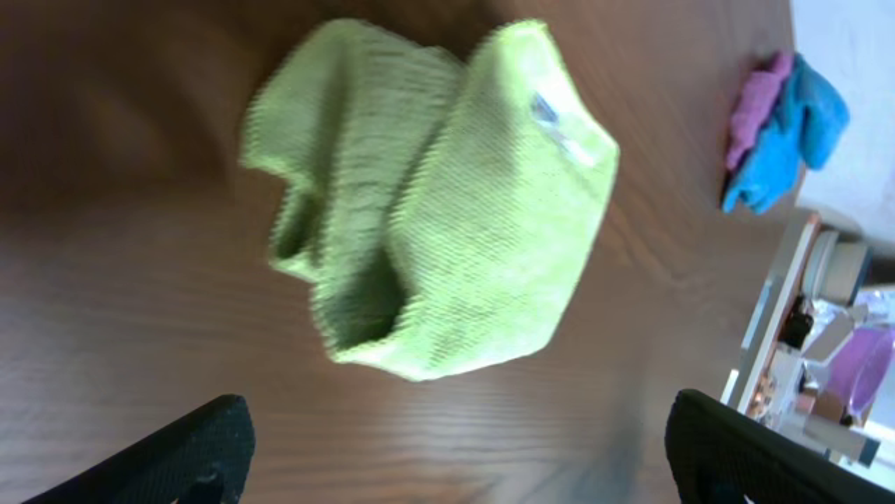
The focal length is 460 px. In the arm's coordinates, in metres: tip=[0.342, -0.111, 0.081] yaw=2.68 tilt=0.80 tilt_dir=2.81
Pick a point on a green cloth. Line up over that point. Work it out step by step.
Green cloth: at (442, 158)
Where the gripper would land: (315, 322)
Gap right in the image ≈ 0.046 m
Gap up in the image ≈ 0.042 m
Image right, in the arm's axes = (cos(yaw), sin(yaw)) = (cos(2.68), sin(2.68)) = (-0.895, 0.445)
Image up, in the arm's axes = (-sin(yaw), cos(yaw)) = (-0.445, -0.895)
Move = gap right × image right + gap up × image up = 0.046 × (-0.895, 0.445) + 0.042 × (-0.445, -0.895) = (-0.060, -0.017) m
Target = tip + move = (0.342, -0.111) + (-0.060, -0.017) = (0.282, -0.128) m
Distance to move = √((-0.060)² + (-0.017)²) = 0.062 m
Lined up to begin with (within 0.02 m)? 0.062 ≥ 0.02, so no
